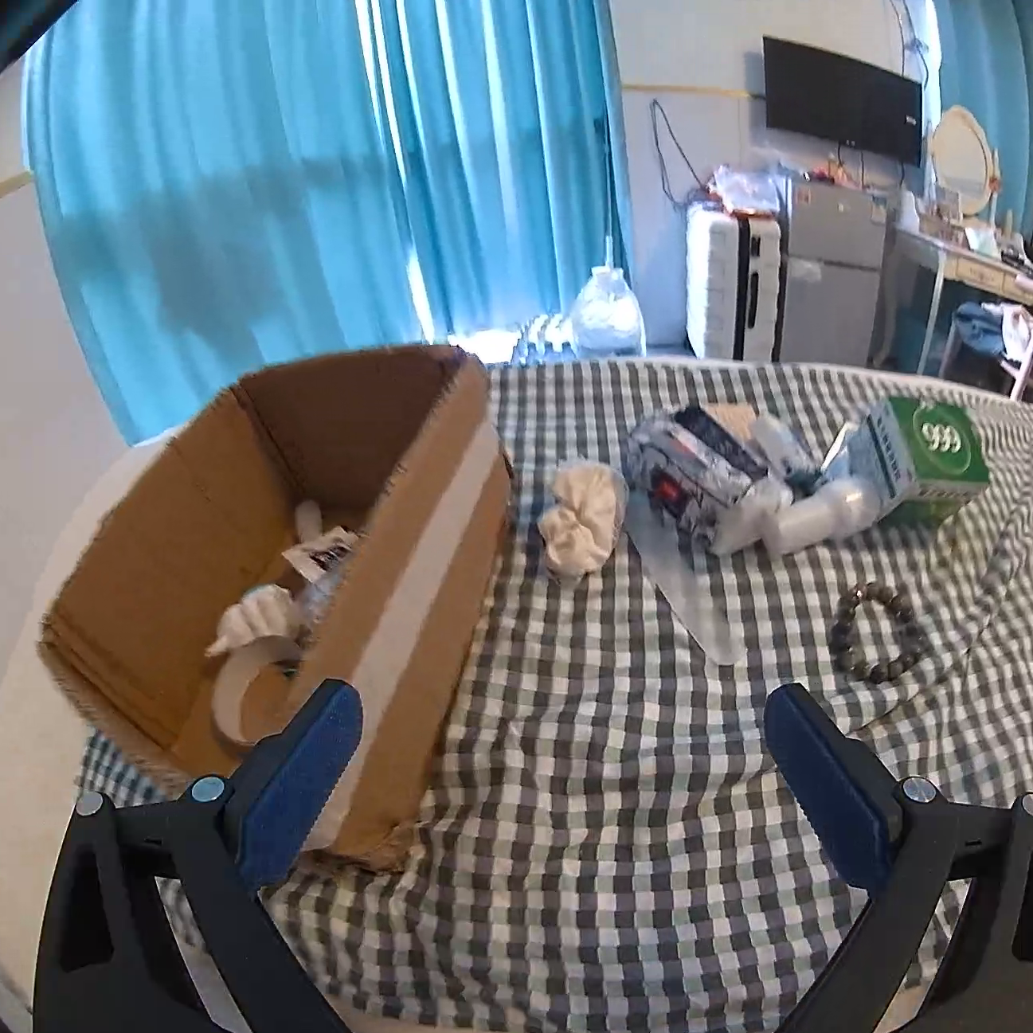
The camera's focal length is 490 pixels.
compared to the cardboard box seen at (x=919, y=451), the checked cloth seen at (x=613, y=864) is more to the left in this shot.
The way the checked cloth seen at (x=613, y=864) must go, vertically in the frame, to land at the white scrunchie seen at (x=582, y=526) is up.
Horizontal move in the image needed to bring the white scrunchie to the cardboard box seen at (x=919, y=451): right.
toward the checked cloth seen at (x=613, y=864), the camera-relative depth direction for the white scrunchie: closer
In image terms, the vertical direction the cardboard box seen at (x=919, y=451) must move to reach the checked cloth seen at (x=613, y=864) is down.
